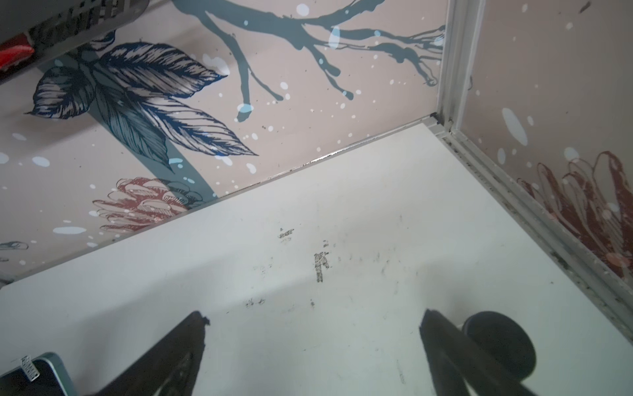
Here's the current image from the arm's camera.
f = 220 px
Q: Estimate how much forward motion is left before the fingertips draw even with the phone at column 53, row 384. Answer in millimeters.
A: 44 mm more.
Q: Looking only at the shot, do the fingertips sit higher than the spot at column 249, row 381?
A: Yes.
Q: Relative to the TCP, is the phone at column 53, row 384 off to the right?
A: no
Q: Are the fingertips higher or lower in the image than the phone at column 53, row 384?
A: In the image, the fingertips appear higher than the phone at column 53, row 384.
